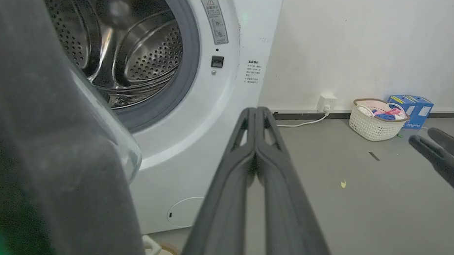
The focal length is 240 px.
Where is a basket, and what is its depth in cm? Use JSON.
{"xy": [378, 129], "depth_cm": 125.2}
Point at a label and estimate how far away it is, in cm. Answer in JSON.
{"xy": [210, 1], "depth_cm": 38.7}
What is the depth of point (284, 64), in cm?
111.7
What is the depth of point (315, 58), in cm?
115.7
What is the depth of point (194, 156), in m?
0.51
